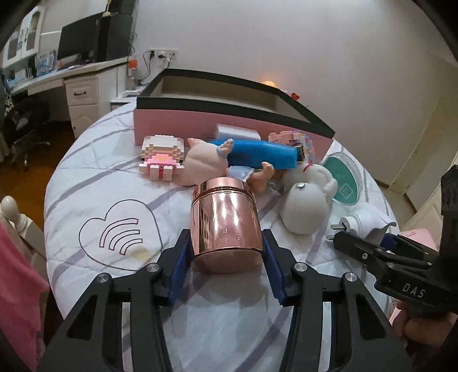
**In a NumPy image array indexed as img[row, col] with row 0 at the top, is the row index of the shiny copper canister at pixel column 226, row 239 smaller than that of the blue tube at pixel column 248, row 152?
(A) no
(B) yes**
(A)

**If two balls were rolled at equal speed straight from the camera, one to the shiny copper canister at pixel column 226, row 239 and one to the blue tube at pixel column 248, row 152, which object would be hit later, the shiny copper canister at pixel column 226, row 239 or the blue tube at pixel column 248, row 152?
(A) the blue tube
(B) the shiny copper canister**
(A)

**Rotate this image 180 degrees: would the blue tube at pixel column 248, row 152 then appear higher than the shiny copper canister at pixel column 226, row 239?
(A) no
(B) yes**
(A)

